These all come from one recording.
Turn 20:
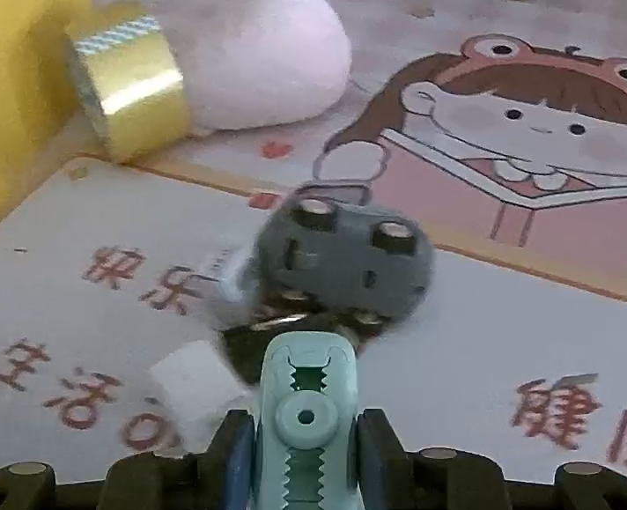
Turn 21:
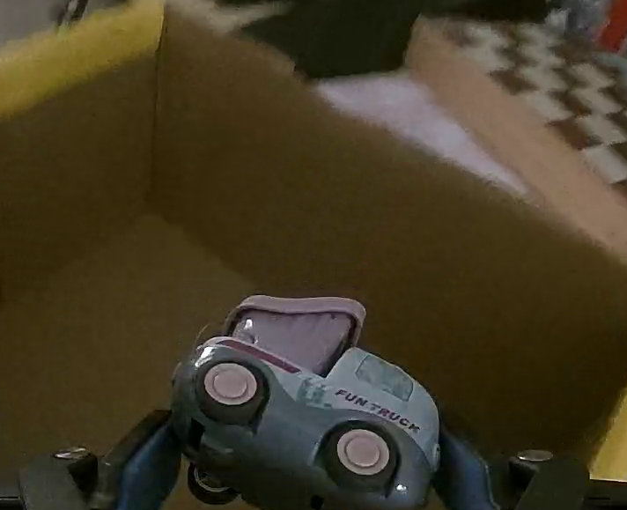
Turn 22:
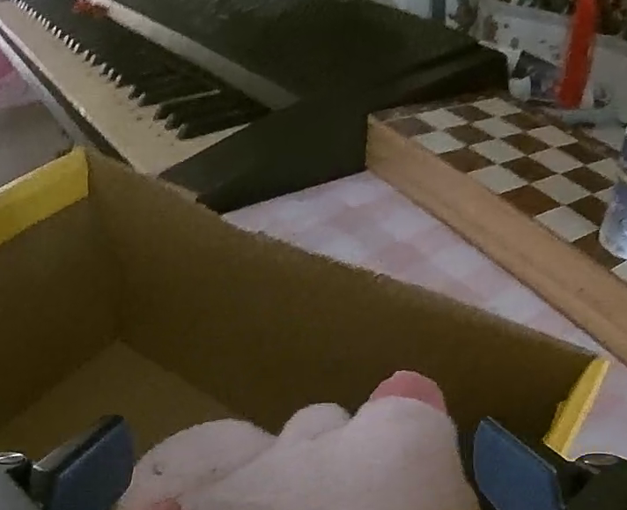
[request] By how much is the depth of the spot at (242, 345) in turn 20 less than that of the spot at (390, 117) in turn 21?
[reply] 214 millimetres.
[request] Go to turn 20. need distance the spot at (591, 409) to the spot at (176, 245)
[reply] 198 millimetres.
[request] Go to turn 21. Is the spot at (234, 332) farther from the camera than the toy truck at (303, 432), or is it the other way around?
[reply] The spot at (234, 332).
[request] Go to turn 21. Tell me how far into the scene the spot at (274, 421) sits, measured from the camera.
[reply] 119 millimetres.
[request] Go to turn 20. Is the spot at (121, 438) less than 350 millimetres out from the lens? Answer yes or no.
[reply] Yes.
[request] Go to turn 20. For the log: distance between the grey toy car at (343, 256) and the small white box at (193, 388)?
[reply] 73 millimetres.
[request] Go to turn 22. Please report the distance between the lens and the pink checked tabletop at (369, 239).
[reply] 455 millimetres.
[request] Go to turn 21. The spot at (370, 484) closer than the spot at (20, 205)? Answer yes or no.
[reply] Yes.
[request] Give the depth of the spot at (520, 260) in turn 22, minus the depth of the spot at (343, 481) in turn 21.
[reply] 290 millimetres.
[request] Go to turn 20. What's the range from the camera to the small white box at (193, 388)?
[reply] 215 millimetres.
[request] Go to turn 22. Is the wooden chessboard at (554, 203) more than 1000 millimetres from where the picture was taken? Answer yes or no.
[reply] No.
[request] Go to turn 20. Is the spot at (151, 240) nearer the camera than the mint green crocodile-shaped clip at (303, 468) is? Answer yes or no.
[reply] No.
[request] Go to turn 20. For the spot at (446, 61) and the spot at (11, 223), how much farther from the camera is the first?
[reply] 83 millimetres.
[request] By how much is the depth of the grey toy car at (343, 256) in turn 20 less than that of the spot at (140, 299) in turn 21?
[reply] 62 millimetres.
